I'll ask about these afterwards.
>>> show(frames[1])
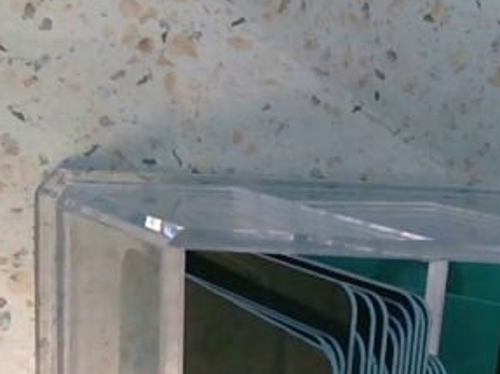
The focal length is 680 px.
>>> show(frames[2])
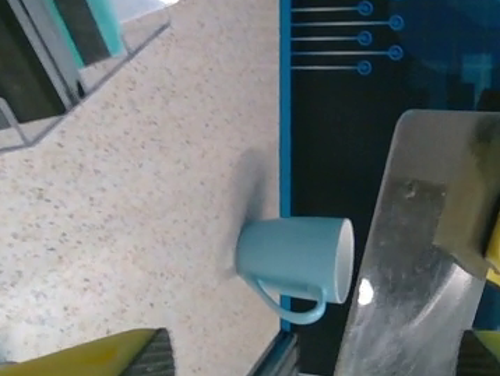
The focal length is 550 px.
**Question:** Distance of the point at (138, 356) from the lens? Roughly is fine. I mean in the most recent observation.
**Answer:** 0.08 meters.

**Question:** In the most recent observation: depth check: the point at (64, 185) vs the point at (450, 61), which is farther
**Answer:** The point at (450, 61).

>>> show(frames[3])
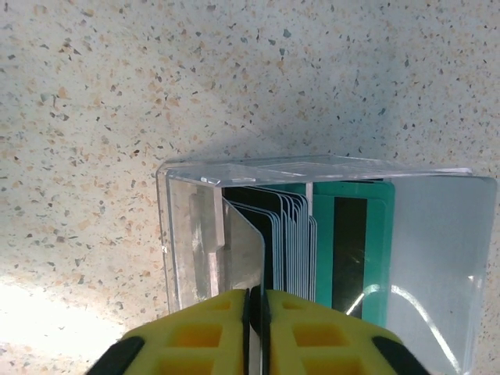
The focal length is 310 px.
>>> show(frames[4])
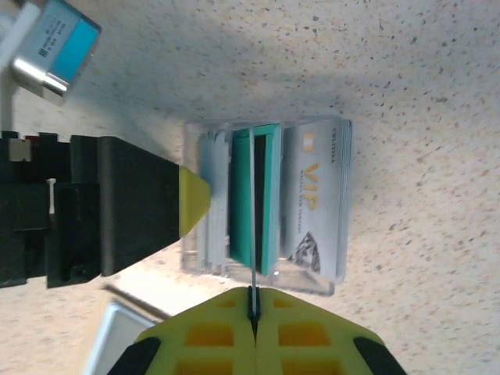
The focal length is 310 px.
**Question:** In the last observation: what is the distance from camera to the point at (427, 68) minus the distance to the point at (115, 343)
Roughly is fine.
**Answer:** -0.05 meters.

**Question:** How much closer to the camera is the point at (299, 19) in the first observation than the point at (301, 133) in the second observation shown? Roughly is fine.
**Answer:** 0.59 meters.

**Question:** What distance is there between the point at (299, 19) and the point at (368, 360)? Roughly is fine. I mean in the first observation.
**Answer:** 0.07 meters.

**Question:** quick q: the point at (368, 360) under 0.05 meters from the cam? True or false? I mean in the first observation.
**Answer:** False.

